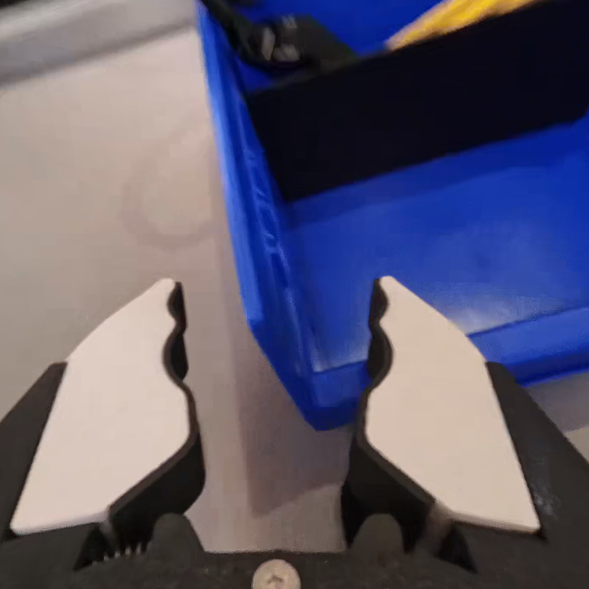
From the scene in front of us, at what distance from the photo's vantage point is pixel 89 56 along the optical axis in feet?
1.334

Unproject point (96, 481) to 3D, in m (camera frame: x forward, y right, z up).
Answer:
(0.063, -0.033, -0.031)

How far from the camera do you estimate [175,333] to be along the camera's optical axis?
98 mm

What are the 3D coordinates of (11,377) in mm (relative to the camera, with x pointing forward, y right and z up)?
(223, -164, -49)

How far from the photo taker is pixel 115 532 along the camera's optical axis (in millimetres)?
60

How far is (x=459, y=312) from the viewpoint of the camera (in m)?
0.200

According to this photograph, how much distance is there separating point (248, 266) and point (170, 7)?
0.451 m

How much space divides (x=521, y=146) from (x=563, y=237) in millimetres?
68

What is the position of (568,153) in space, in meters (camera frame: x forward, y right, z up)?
(0.237, 0.157, 0.080)

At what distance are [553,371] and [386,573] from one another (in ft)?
0.439

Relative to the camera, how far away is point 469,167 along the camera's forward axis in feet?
0.802

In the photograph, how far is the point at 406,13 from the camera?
0.997 feet

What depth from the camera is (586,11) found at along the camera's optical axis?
0.191 m

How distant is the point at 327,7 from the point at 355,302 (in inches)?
8.79

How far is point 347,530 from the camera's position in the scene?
159 millimetres

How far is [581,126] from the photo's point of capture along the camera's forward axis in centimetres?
24.6
